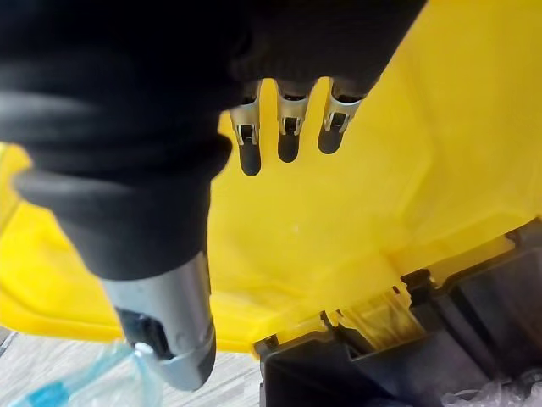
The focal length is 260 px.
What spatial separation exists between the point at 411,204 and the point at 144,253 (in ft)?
0.82

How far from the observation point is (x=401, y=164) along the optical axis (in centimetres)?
21.6

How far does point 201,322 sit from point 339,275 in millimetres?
225

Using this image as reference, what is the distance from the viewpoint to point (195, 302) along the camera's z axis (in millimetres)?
76

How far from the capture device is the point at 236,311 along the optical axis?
0.916 ft

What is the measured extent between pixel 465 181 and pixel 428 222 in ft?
0.16

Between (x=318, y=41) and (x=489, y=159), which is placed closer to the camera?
(x=318, y=41)

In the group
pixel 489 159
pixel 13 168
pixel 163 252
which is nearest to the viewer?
pixel 163 252

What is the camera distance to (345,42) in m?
0.07

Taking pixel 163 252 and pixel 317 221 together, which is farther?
pixel 317 221

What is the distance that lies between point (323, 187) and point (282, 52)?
0.511 feet

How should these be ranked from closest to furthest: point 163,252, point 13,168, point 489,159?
point 163,252 → point 13,168 → point 489,159

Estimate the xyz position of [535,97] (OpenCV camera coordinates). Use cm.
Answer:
(21.2, -9.0, 19.5)

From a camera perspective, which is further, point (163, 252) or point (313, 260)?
point (313, 260)

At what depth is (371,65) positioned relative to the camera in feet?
0.25

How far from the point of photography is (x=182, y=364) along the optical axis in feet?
0.27

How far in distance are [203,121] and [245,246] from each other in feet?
0.57

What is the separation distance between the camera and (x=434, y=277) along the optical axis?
27.8cm

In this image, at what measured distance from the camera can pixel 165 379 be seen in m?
0.09

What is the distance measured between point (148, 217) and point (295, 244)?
19.6cm

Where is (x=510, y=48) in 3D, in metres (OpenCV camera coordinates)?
(0.175, -0.117, 0.178)

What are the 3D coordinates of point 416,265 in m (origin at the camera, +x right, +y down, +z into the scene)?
(0.164, 0.058, 0.277)

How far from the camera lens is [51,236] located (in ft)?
0.61
